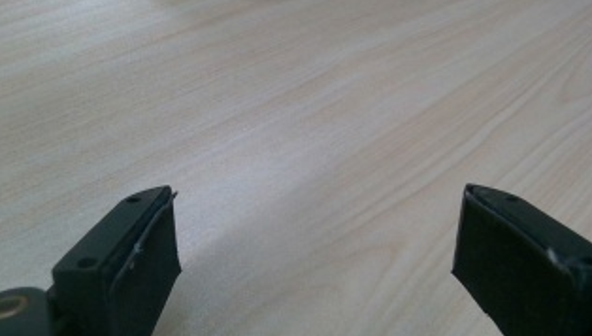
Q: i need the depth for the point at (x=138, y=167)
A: 13.7 cm
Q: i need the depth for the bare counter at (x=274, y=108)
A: 16.6 cm
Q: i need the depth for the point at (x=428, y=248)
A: 15.5 cm
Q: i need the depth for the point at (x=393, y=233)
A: 15.4 cm
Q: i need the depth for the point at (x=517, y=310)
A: 8.0 cm
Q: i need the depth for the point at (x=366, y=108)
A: 18.0 cm
